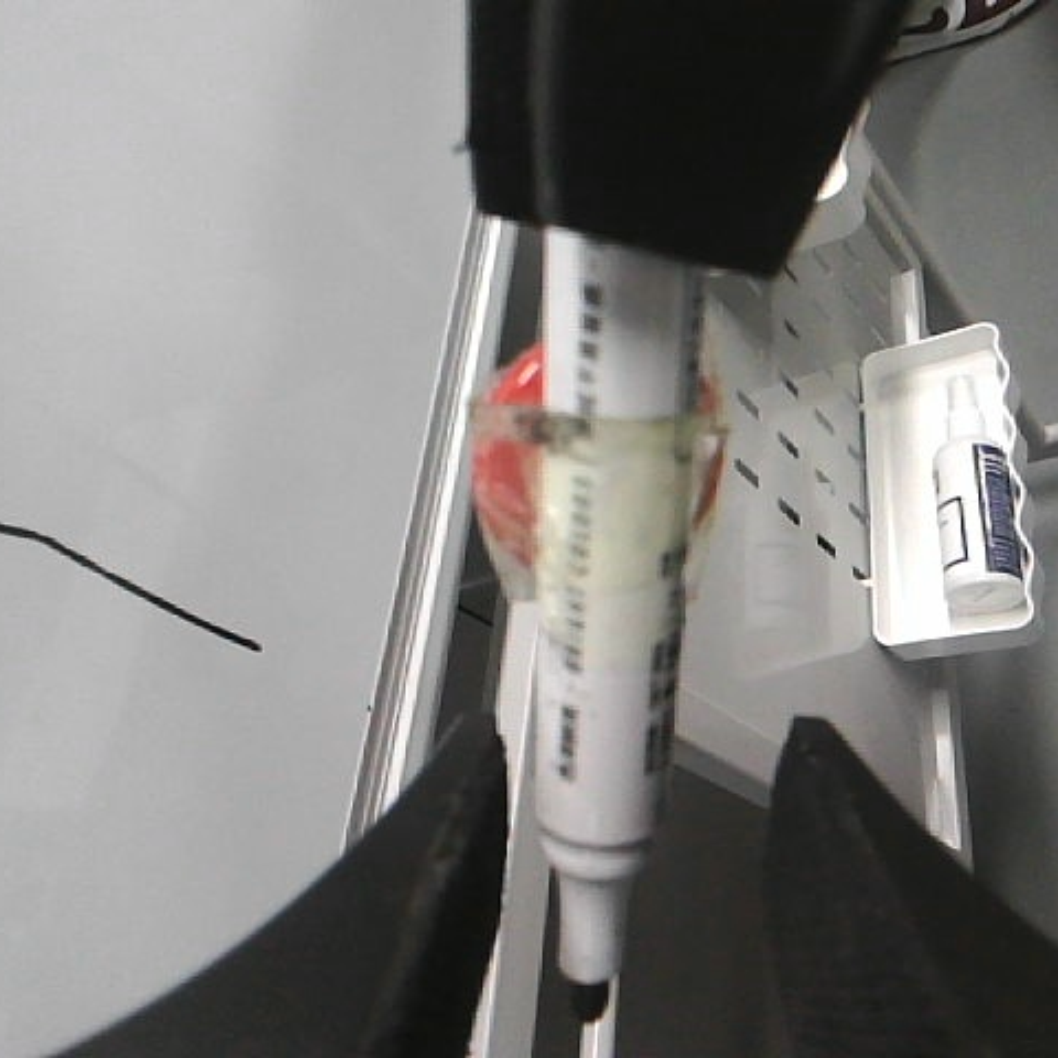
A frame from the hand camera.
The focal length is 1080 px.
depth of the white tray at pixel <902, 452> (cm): 64.8
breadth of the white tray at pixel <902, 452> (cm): 8.8
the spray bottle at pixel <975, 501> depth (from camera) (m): 0.589
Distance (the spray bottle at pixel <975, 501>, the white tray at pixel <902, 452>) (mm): 70
